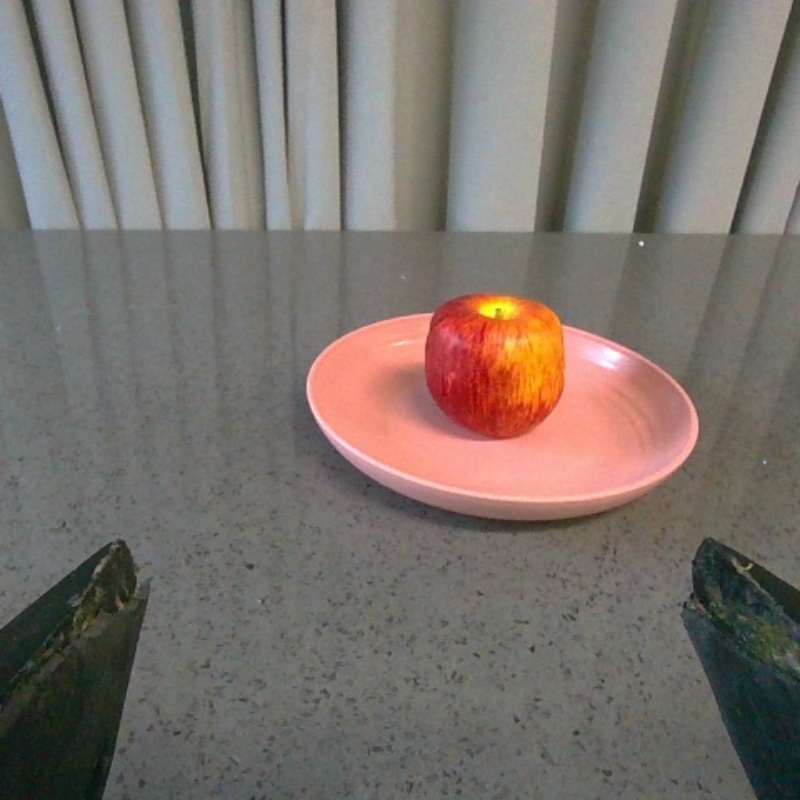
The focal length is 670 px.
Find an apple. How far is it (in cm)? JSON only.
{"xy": [494, 345], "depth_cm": 30.5}
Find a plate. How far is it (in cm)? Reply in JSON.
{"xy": [619, 432], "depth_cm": 34.3}
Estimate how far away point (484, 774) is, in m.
0.192
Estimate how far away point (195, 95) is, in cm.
65.2
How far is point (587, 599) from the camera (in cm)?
25.1
